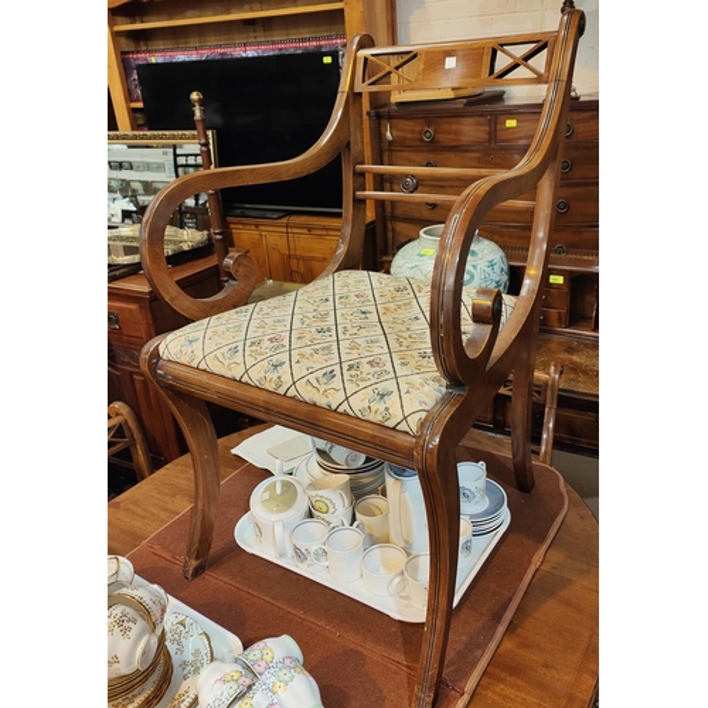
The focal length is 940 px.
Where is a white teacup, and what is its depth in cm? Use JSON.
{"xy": [129, 639], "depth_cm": 108.7}
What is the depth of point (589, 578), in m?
1.439
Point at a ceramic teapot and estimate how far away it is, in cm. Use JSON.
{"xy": [405, 509], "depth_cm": 143.5}
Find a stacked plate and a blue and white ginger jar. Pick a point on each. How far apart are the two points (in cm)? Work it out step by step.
Stacked plate: at (356, 475), depth ≈ 155.2 cm
Blue and white ginger jar: at (475, 269), depth ≈ 188.6 cm
Difference in the image plane ≈ 43.8 cm
Depth difference = 188.6 - 155.2 = 33.4 cm
Straight-line distance = √(difference in the image plane² + depth difference²) = √(43.8² + 33.4²) = 55.1 cm
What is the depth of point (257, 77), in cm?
263.0
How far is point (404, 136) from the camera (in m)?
2.260
